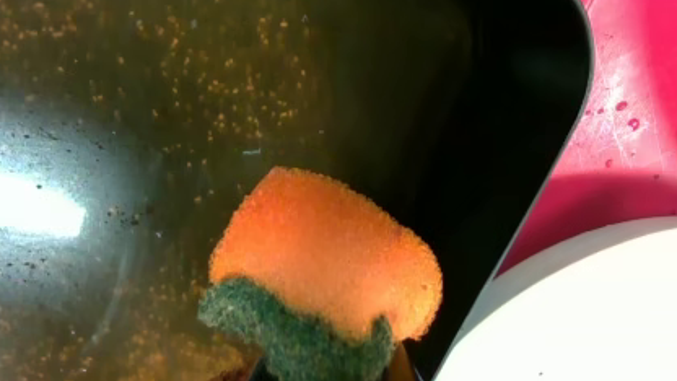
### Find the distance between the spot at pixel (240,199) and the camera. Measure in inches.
6

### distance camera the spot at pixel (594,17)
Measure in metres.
0.14

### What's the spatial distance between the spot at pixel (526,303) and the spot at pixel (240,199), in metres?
0.10

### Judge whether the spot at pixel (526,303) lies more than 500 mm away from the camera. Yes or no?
No

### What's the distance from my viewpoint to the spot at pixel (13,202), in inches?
5

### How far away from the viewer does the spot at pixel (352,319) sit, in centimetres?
8

